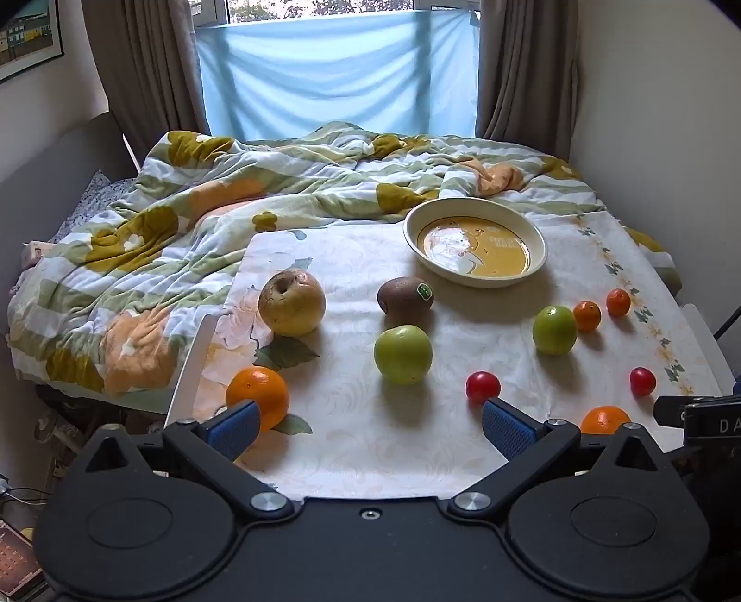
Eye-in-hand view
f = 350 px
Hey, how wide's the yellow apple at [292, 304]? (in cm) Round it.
Approx. 7 centimetres

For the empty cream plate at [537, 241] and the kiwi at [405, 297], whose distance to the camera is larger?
The empty cream plate

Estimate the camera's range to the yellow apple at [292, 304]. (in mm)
Approx. 330 millimetres

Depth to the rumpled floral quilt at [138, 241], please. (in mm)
Approx. 827 millimetres

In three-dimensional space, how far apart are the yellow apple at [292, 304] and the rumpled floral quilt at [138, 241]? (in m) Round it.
Approx. 0.81 metres

